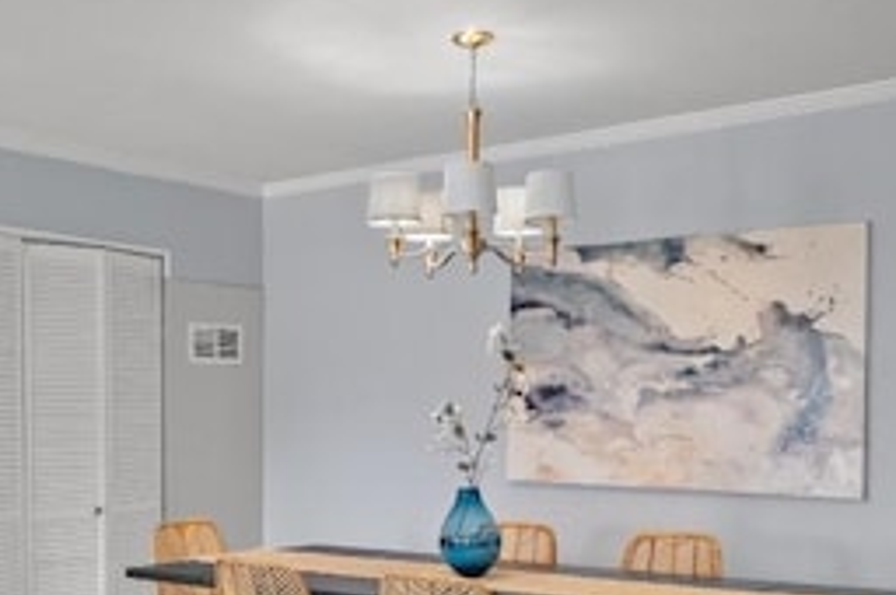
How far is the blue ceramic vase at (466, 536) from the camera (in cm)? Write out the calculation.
Opposite edges: (470, 482), (470, 578)
Actual size: about 29.2 cm
Apparent size = 578 - 482 = 96 px
Focal length: about 1260 px
Distance = focal length * actual size / apparent size = 1260 * 29.2 / 96 = 383.2 cm
